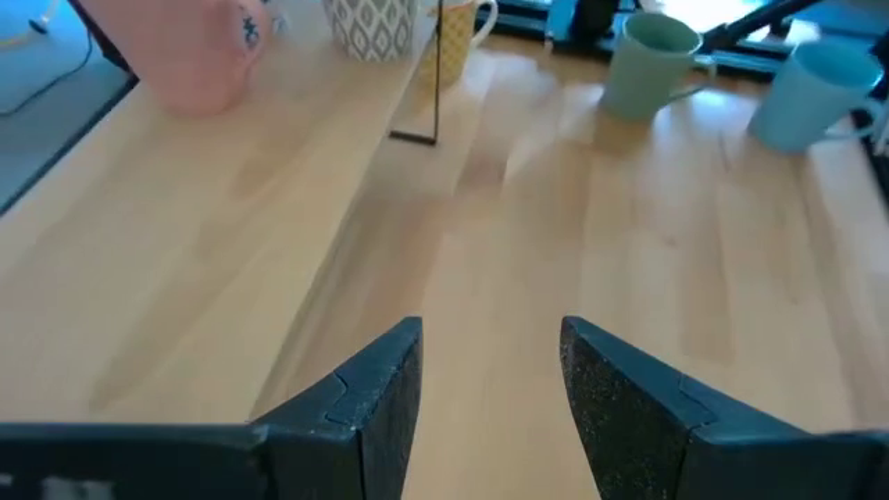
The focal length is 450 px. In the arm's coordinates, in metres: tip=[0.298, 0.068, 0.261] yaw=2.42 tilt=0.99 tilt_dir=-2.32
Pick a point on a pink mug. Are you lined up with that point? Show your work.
Pink mug: pixel (189, 42)
Where the gripper would land, going straight down: below the image
Offset right in the image ≈ -0.167 m
Offset up in the image ≈ 0.215 m
Image right, in the arm's axes = (cos(yaw), sin(yaw)) = (cos(2.42), sin(2.42)) = (-0.751, 0.661)
Image up, in the arm's axes = (-sin(yaw), cos(yaw)) = (-0.661, -0.751)
Move = offset right × image right + offset up × image up = -0.167 × (-0.751, 0.661) + 0.215 × (-0.661, -0.751) = (-0.017, -0.272) m
Target = tip + move = (0.298, 0.068) + (-0.017, -0.272) = (0.281, -0.204) m
Length of the move = √((-0.017)² + (-0.272)²) = 0.273 m
Lined up (within 0.02 m)? 0.273 ≥ 0.02, so no
